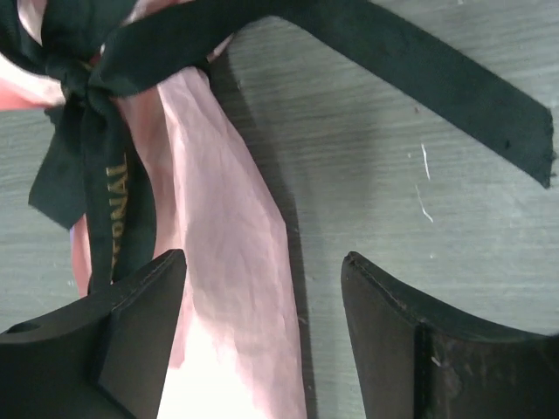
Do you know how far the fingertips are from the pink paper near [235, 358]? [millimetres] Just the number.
55
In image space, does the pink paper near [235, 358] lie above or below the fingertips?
below
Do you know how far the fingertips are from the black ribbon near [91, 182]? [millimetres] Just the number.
72
